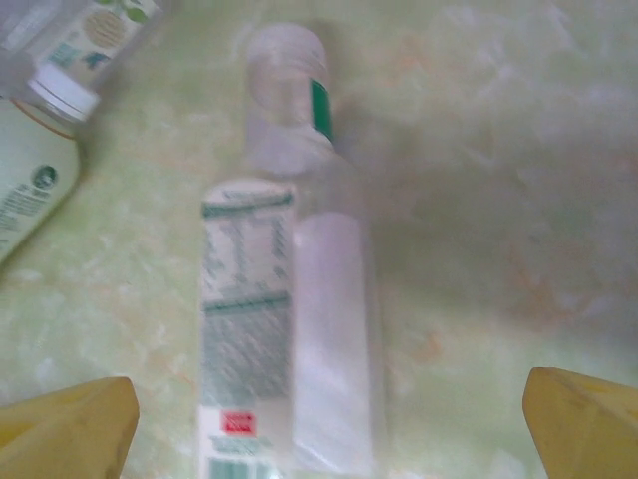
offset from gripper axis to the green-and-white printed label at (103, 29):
5.0 inches left, 3.5 inches up
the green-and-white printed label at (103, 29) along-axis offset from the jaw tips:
7.2 inches
